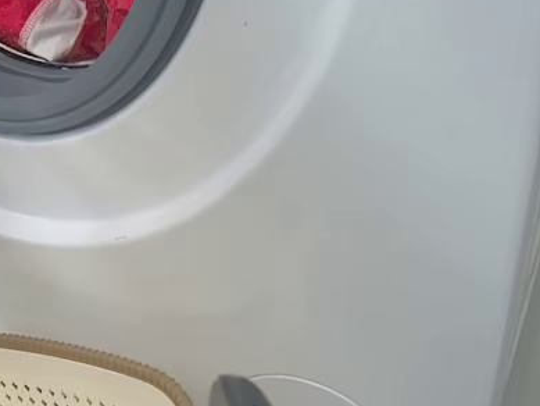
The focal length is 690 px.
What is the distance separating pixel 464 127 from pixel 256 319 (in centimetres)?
17.5

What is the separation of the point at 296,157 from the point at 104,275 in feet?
0.582

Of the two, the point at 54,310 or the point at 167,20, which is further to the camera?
the point at 54,310

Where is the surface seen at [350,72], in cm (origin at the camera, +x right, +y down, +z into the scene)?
(3.2, -5.5, 32.6)

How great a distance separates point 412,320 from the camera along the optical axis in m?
0.400

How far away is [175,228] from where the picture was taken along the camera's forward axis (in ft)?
1.358

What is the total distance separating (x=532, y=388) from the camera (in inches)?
23.32

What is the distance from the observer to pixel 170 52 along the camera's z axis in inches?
14.66

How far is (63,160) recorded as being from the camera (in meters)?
0.438

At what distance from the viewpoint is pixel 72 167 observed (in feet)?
1.441

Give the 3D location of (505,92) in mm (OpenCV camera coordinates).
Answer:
(88, -41, 313)

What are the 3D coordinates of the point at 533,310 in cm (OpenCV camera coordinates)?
(21.2, 9.4, 65.4)

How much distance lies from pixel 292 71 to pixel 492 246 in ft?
0.399

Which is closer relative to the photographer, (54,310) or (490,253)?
(490,253)

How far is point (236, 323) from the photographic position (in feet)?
1.476

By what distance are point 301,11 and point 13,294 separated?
0.324 metres

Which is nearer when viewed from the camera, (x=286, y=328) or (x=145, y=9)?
(x=145, y=9)

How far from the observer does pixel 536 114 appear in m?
0.315

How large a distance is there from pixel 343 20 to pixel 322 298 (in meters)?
0.162

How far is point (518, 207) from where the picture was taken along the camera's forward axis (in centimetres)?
34.1

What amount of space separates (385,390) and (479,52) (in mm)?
216

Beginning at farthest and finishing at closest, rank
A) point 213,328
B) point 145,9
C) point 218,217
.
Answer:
1. point 213,328
2. point 218,217
3. point 145,9

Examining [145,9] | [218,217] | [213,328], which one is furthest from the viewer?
[213,328]
